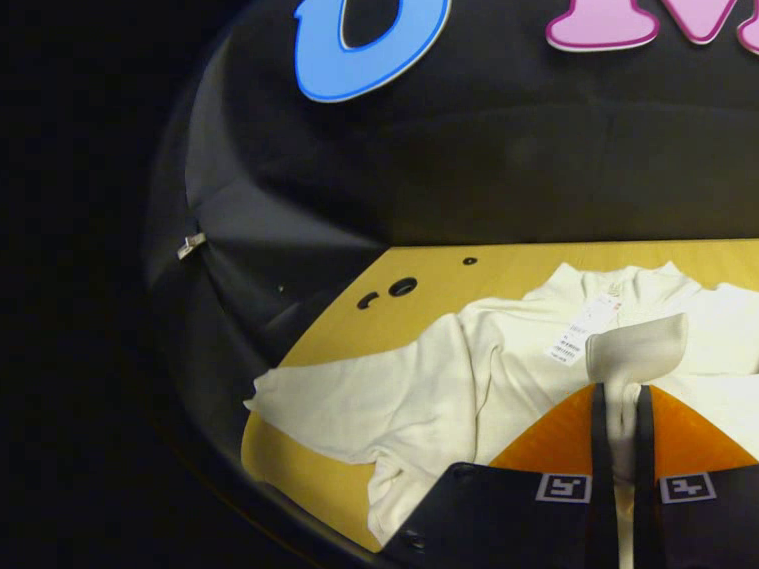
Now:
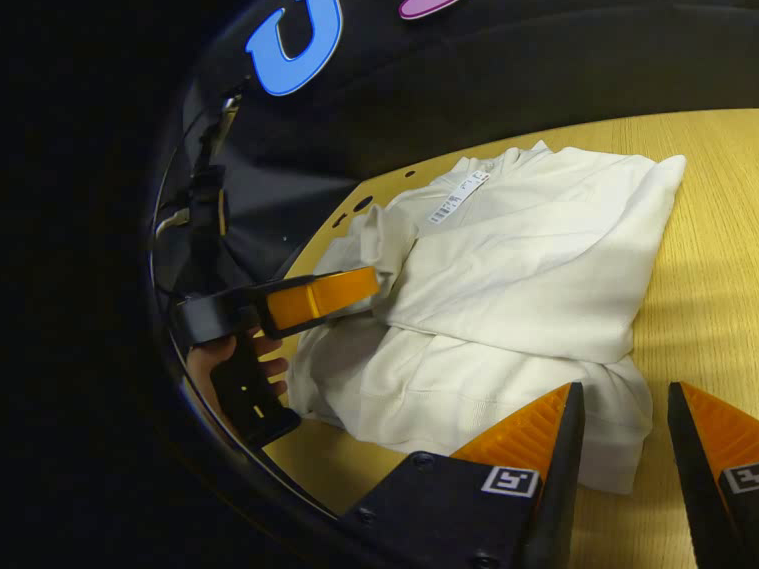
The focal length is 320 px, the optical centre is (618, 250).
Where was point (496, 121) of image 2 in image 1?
[608, 219]
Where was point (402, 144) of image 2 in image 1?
[466, 218]
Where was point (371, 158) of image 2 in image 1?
[415, 223]
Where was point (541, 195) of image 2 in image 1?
[722, 345]
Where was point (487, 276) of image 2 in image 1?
hidden
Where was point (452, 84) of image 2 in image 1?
[572, 162]
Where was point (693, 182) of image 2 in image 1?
out of view
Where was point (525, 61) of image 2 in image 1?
[676, 158]
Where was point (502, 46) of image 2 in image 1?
[658, 132]
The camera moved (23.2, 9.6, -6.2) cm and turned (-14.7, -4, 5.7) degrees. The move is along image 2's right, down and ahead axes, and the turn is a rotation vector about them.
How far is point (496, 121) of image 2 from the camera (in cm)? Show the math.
Same point in image 1: (608, 219)
Lens distortion: too large to triangulate
Depth ≈ 51.9 cm
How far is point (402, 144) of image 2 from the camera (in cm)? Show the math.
Same point in image 1: (466, 218)
Lens distortion: too large to triangulate
Depth ≈ 53.2 cm
